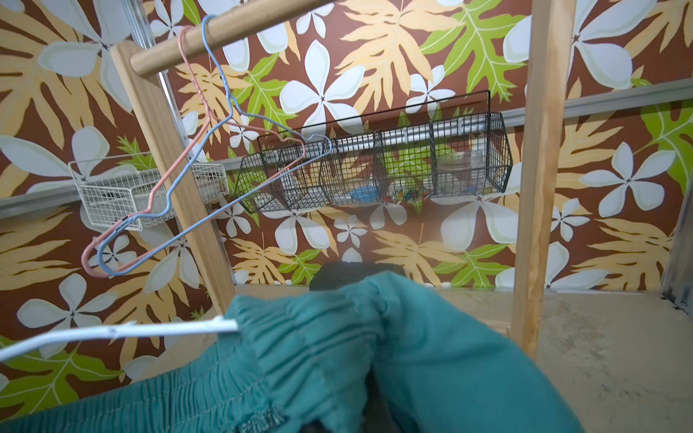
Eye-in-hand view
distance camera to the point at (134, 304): 616 millimeters
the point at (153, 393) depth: 162 millimeters
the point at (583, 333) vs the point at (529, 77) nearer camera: the point at (529, 77)
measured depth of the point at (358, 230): 699 millimeters
